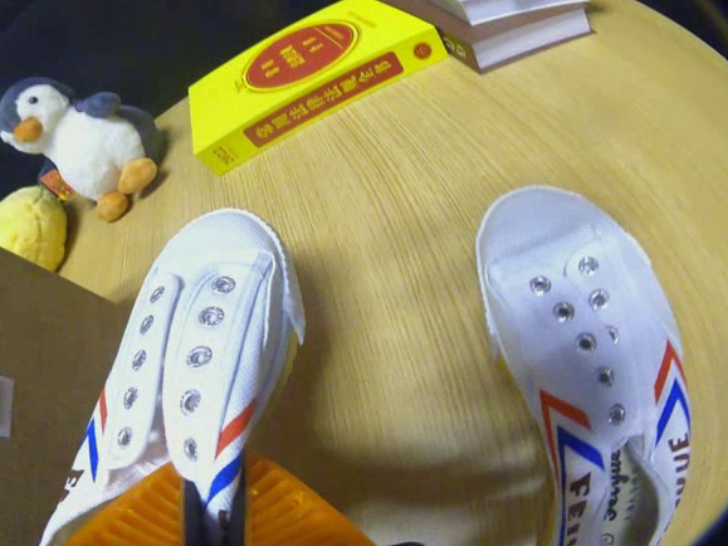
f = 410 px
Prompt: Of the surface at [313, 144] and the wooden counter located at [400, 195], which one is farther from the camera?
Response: the surface at [313, 144]

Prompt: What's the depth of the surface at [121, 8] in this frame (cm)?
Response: 45.3 centimetres

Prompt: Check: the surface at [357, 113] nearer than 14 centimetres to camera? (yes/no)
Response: no

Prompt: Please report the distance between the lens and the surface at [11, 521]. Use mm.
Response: 103 millimetres

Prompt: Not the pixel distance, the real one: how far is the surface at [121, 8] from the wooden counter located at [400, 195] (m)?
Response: 0.599 metres

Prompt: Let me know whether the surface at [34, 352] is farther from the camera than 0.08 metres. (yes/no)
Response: yes

